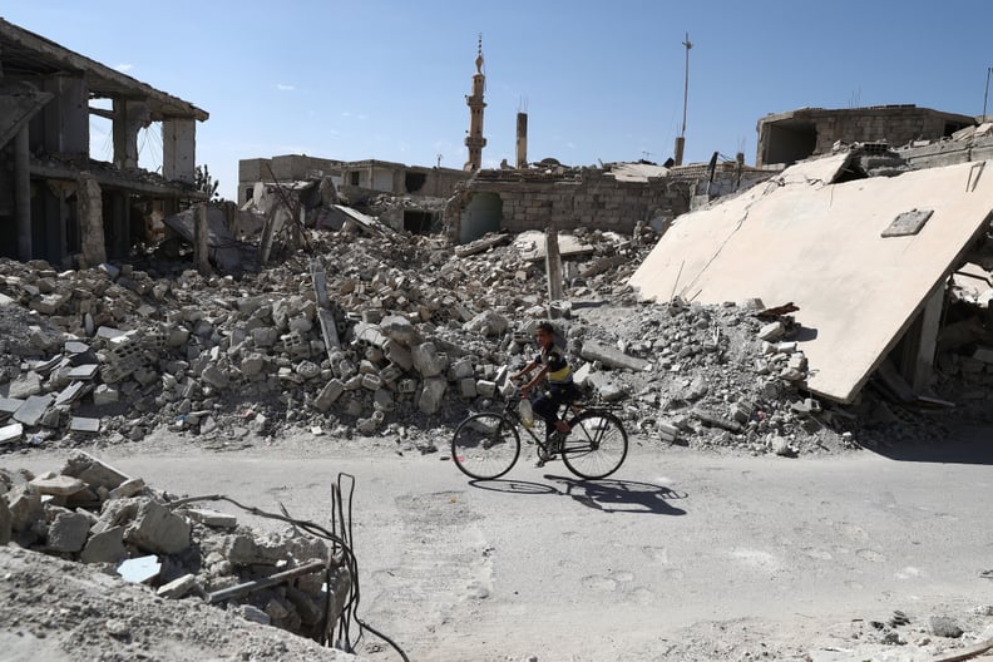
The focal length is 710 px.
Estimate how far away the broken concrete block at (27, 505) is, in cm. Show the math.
Edge pixels: (20, 485), (20, 531)
Actual span ≈ 20.5 cm
Span in pixels = 531 - 485 = 46 px
Distance from the camera = focal length × actual span / span in pixels = 710 × 20.5 / 46 = 316.4 cm
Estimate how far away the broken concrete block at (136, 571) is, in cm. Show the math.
Edge pixels: (116, 572), (161, 565)
Actual span ≈ 19.9 cm
Span in pixels = √((161 - 116)² + (572 - 565)²) = 46 px
Distance from the camera = focal length × actual span / span in pixels = 710 × 19.9 / 46 = 307.2 cm
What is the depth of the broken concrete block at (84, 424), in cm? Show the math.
Edge pixels: (69, 423), (100, 426)
Actual span ≈ 34.1 cm
Span in pixels = √((100 - 69)² + (426 - 423)²) = 31 px
Distance from the camera = focal length × actual span / span in pixels = 710 × 34.1 / 31 = 781.0 cm
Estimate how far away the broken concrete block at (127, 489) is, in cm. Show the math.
Edge pixels: (110, 498), (143, 479)
Actual span ≈ 19.7 cm
Span in pixels = √((143 - 110)² + (498 - 479)²) = 38 px
Distance from the camera = focal length × actual span / span in pixels = 710 × 19.7 / 38 = 368.1 cm
